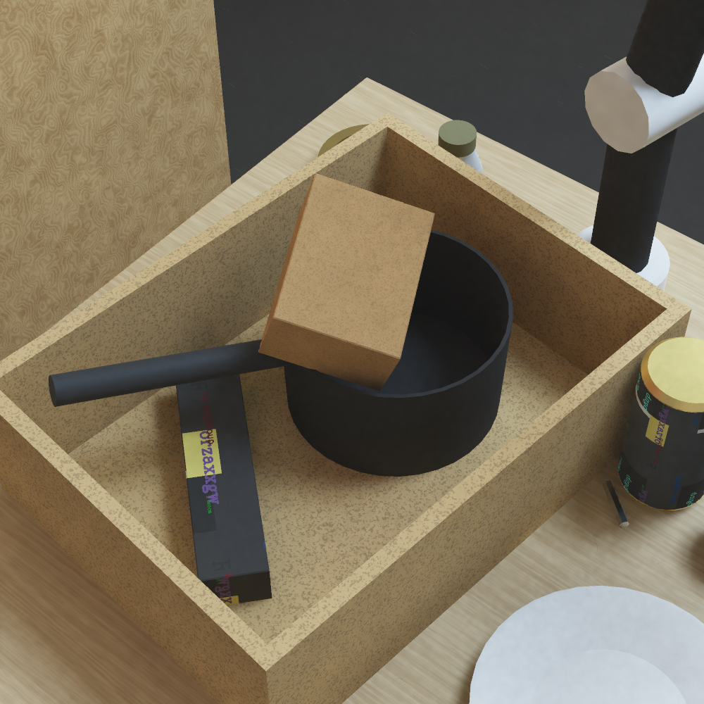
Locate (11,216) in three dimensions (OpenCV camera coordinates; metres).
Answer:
(-0.329, -0.131, 1.361)

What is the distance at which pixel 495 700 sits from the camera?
35.69 inches

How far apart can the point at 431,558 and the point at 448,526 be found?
2.6 centimetres

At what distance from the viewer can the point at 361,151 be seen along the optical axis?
110.9cm

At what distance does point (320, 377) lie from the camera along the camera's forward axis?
97.5 cm

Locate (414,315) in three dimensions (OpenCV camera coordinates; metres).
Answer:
(0.050, -0.030, 1.136)

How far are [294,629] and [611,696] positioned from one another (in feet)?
0.765

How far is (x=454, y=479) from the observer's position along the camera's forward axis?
3.393ft

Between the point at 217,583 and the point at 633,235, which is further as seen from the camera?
the point at 633,235

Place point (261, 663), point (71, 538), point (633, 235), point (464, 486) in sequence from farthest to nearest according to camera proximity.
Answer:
point (633, 235)
point (71, 538)
point (464, 486)
point (261, 663)

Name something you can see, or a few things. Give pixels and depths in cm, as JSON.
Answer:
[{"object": "pot", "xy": [360, 420], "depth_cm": 98.9}, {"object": "box", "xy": [223, 491], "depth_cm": 98.4}]

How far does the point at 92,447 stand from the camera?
3.463 feet

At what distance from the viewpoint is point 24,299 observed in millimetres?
1439

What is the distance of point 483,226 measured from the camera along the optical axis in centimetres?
109.3

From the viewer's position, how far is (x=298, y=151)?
1278 mm

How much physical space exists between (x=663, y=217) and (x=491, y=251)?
124.4 cm

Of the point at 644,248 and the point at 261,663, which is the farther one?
the point at 644,248

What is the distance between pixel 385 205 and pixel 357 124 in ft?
1.089
